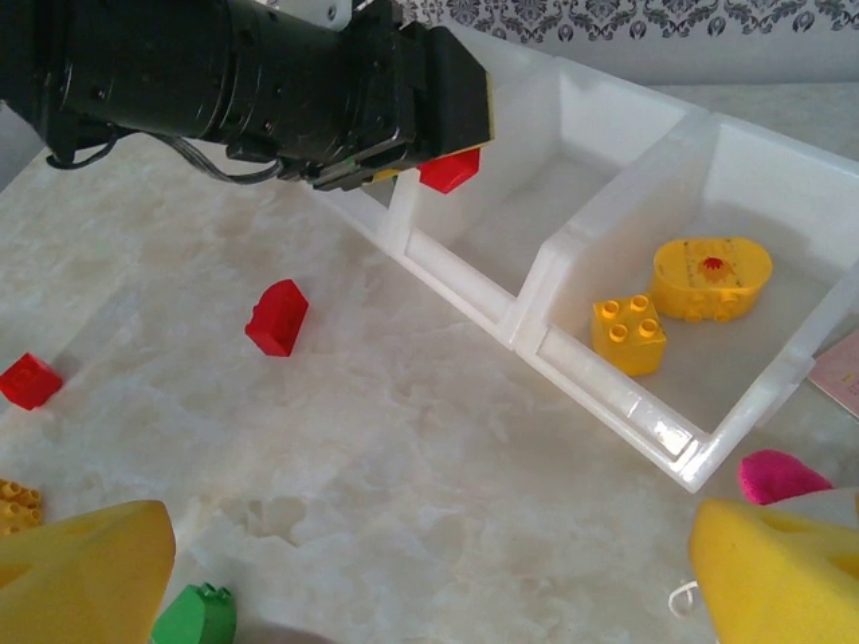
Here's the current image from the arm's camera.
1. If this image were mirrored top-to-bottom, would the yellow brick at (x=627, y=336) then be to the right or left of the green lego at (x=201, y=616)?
Right
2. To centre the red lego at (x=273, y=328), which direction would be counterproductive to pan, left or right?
Right
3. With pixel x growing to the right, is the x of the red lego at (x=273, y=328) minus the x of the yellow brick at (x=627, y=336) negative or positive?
Negative
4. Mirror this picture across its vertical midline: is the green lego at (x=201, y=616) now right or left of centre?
Right
